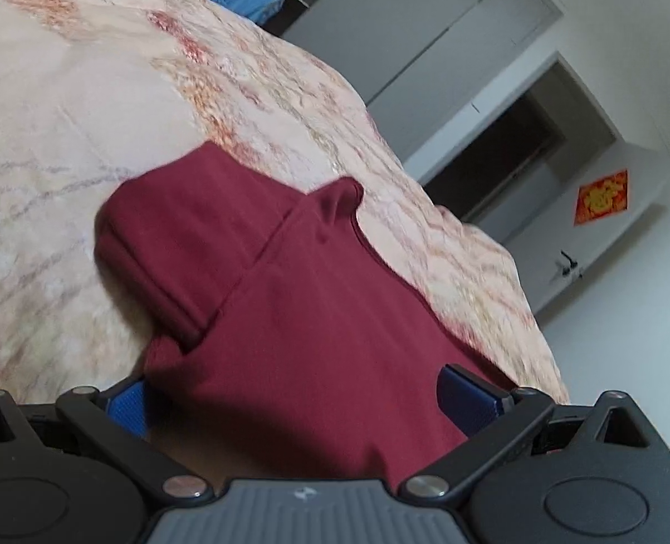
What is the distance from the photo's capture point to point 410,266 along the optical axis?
1.693 feet

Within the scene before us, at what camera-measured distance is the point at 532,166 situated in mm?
4040

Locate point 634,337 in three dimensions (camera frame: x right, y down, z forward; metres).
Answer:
(1.673, 0.363, 1.843)

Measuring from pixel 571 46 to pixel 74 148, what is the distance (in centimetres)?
335.7

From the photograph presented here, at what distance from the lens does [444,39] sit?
2543 mm

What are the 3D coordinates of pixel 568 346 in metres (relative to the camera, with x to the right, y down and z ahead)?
(1.466, 0.464, 2.261)

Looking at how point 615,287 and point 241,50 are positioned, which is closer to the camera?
point 241,50

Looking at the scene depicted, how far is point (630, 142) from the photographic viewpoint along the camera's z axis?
2517 mm

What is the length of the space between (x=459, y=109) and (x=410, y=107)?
35.8cm

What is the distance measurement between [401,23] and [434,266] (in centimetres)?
259.7

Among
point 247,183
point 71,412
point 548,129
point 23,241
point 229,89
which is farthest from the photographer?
point 548,129

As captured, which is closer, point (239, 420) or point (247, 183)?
point (239, 420)

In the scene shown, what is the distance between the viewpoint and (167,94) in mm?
265

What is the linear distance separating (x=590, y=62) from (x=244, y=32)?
2.74 m

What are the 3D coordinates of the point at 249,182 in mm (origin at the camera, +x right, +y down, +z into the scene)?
(-53, -56, 248)

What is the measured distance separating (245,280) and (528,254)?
9.392 feet

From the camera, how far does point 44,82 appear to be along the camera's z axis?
15.8cm

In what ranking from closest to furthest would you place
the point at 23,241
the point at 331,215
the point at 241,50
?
the point at 23,241, the point at 331,215, the point at 241,50

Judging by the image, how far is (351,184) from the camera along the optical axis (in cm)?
32.1

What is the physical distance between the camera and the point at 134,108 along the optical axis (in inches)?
8.39

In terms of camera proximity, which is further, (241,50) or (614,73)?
(614,73)

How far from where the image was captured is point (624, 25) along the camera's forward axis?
6.907 feet

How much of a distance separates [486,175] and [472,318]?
164.91 inches
